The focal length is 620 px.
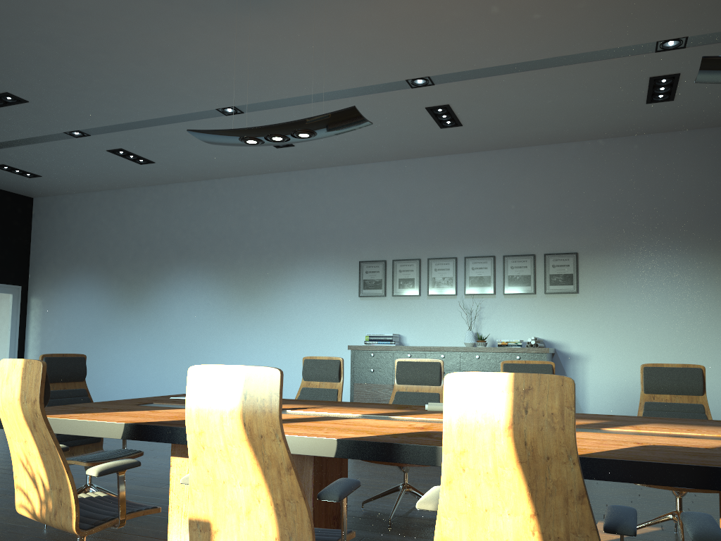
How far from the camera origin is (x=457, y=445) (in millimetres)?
1953

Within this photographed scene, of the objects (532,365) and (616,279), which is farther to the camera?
(616,279)

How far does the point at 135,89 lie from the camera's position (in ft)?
20.3

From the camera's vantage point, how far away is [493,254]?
7.76 m

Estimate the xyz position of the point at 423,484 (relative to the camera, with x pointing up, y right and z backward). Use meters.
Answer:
(-1.64, 0.56, -5.55)

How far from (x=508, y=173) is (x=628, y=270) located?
6.07 feet

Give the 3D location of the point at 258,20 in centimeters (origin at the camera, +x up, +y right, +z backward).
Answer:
(216, -79, -483)

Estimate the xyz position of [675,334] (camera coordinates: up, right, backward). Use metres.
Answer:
(-0.40, 3.50, -6.94)

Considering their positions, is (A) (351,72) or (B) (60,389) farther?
(A) (351,72)

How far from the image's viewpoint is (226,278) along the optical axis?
9199 millimetres

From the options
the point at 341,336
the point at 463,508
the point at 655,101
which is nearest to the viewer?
the point at 463,508

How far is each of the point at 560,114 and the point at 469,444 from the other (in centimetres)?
559

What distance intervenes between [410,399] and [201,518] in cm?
264

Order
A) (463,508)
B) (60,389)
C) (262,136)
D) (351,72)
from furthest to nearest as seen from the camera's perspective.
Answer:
(351,72), (60,389), (262,136), (463,508)

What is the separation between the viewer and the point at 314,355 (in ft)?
28.1

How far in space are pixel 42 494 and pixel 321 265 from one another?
6075 millimetres

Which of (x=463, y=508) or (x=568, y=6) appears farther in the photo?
(x=568, y=6)

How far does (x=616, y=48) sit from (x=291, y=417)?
4091 millimetres

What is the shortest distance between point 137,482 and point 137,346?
4632mm

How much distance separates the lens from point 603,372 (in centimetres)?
718

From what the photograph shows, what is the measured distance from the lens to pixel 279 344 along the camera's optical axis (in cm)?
878

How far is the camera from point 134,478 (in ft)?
18.4

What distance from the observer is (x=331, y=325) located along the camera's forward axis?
8.51 m
